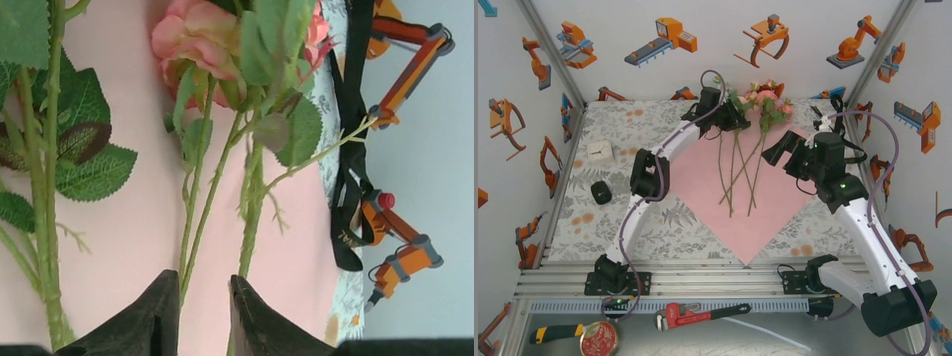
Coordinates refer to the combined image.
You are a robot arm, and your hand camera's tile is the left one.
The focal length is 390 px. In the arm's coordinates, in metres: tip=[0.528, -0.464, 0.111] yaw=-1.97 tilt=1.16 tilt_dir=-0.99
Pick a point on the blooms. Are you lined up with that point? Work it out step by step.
Blooms: pixel (197, 34)
Going straight down, the gripper lands at: (78, 266)
Error right in the image: about 0.038 m
Error up in the image: about 0.123 m
Image right, in the arm's axes = (cos(yaw), sin(yaw)) = (cos(-1.97), sin(-1.97)) = (-0.389, -0.921)
Image up, in the arm's axes = (-sin(yaw), cos(yaw)) = (0.921, -0.389)
Move = error right * image right + error up * image up = 0.038 * (-0.389, -0.921) + 0.123 * (0.921, -0.389) = (0.099, -0.083) m
New position = tip + move = (0.528, -0.464) + (0.099, -0.083) = (0.627, -0.547) m
Length of the move = sqrt(0.099^2 + (-0.083)^2) = 0.129 m
Lined up (within 0.02 m)? 0.129 >= 0.02, so no
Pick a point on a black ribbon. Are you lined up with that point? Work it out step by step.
Black ribbon: pixel (345, 192)
Going straight down, the gripper lands at: (78, 266)
Error right in the image: about 0.358 m
Error up in the image: about 0.065 m
Image right, in the arm's axes = (cos(yaw), sin(yaw)) = (cos(-1.97), sin(-1.97)) = (-0.389, -0.921)
Image up, in the arm's axes = (-sin(yaw), cos(yaw)) = (0.921, -0.389)
Move = error right * image right + error up * image up = 0.358 * (-0.389, -0.921) + 0.065 * (0.921, -0.389) = (-0.079, -0.355) m
New position = tip + move = (0.528, -0.464) + (-0.079, -0.355) = (0.449, -0.819) m
Length of the move = sqrt((-0.079)^2 + (-0.355)^2) = 0.364 m
Lined up (within 0.02 m)? 0.364 >= 0.02, so no
